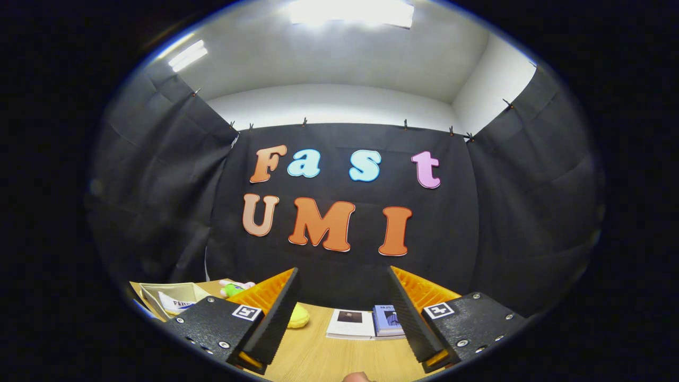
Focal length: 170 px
Query: ok so the spot at [375, 164] and the spot at [423, 220], which one is further away from the camera in this shot
Result: The spot at [375, 164]
Query: What's the difference between how far the spot at [242, 150] is and how far the spot at [321, 189] is from the camera? Report lengths in millimetres.
Result: ~262mm
Query: What is the distance between the spot at [407, 144] and the spot at [242, 150], measured point to point? Report lengths in millimetres.
Result: ~1355mm
Query: Please determine how far apart the spot at [321, 189] and the spot at [423, 220] are. Report lengths in millimetres.
Result: ~625mm
Query: Depth estimate for the spot at [407, 144], please. Report lengths in millimetres.
Result: ~1104mm
Query: Less than 2000mm from the camera: is that where the spot at [224, 197] is?
Result: Yep
Query: the spot at [345, 166] further than 800mm from cam
Result: Yep
Query: Can you estimate how far the spot at [224, 197] is from the spot at [375, 164]? Report lengths in millimetres.
Result: ~1128mm
